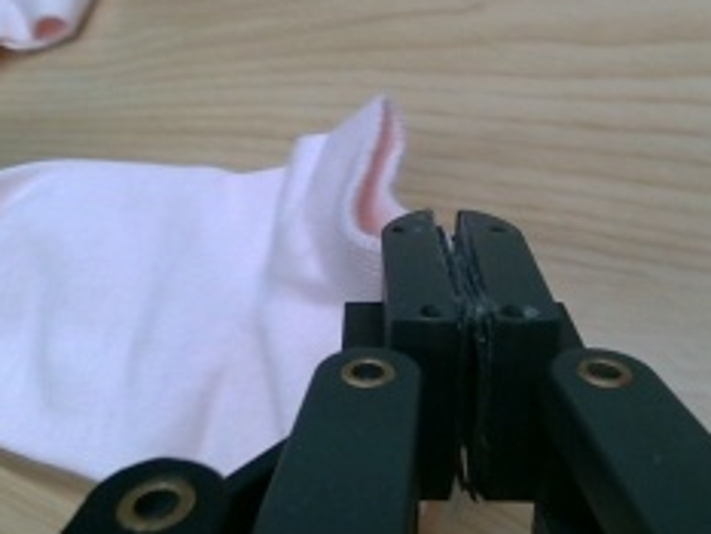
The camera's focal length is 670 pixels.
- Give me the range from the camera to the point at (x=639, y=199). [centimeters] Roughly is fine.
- 14 centimeters
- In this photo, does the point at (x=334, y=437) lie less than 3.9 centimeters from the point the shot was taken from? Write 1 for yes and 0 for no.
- 0
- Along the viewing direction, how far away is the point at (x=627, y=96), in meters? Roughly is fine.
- 0.16 meters
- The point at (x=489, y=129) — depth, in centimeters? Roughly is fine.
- 17 centimeters
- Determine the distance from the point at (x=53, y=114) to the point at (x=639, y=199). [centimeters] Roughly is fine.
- 23 centimeters
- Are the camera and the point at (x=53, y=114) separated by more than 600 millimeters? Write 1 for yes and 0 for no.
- 0
